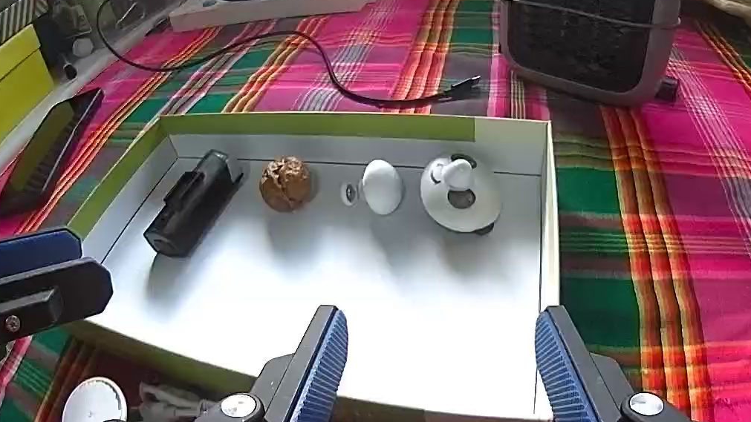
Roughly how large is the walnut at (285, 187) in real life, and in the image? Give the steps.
True size ≈ 2.7 cm
Opposite edges: (285, 157), (285, 211)
Size in pixels = 211 - 157 = 54 px
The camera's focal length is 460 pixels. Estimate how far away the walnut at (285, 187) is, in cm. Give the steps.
Distance = focal length * true size / size in pixels = 460 * 2.7 / 54 = 23.0 cm
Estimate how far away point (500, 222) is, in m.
0.217
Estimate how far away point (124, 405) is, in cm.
12.6
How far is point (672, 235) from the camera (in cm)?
20.7
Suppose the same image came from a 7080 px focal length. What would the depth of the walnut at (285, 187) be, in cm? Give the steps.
Distance = focal length * true size / size in pixels = 7080 * 2.7 / 54 = 354.0 cm
